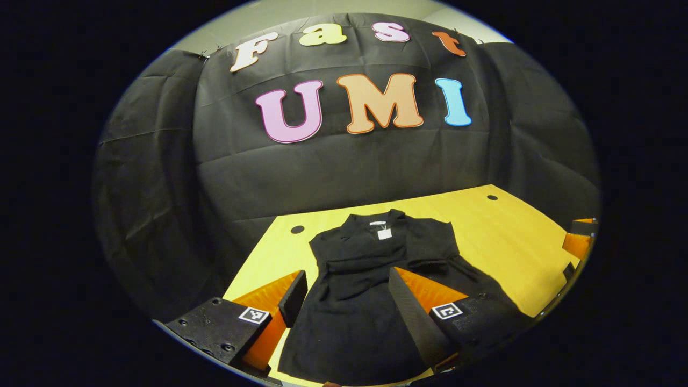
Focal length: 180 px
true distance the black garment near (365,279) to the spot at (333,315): 103 millimeters
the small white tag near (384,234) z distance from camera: 430 millimeters
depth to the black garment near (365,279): 293 millimeters
